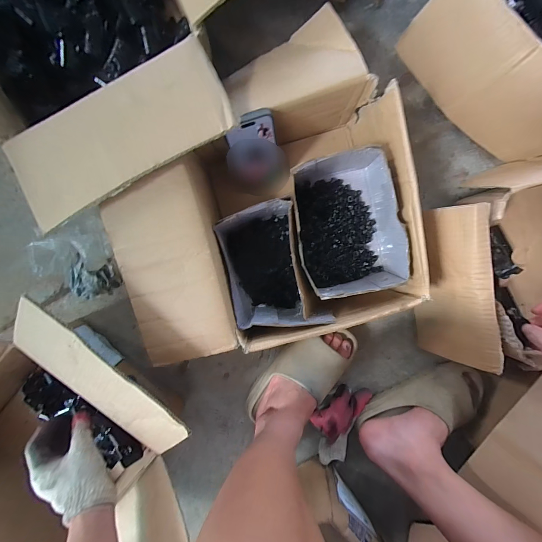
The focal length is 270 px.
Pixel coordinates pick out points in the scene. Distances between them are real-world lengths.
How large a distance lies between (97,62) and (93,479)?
0.606 meters

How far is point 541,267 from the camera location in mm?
443

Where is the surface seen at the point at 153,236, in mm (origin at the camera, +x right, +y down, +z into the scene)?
(-163, -48, 379)

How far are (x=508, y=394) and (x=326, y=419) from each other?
0.362m

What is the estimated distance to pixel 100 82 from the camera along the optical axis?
0.418 meters

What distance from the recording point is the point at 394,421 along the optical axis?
479mm

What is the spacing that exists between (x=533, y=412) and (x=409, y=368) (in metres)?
0.181

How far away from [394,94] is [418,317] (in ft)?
1.229

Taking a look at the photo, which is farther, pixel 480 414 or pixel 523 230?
pixel 480 414

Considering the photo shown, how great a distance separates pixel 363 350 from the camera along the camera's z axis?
0.547 metres

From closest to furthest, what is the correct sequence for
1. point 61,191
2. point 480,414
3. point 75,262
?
point 61,191
point 75,262
point 480,414

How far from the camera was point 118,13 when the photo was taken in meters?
0.398

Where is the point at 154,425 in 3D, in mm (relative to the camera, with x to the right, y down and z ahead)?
(-157, 210, 368)

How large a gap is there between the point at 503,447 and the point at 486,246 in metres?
0.336

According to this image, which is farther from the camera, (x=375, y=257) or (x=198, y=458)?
(x=198, y=458)

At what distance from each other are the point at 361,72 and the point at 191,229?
307 mm

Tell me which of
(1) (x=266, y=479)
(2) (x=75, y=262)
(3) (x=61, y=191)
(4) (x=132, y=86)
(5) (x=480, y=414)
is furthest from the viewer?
(5) (x=480, y=414)

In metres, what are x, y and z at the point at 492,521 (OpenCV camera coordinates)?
(0.302, 0.342, 0.371)

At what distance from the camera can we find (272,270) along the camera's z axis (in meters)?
0.494

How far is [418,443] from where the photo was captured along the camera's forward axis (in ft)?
1.446

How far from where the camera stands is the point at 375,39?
0.484m

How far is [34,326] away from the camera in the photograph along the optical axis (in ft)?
1.158

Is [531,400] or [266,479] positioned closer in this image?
[266,479]
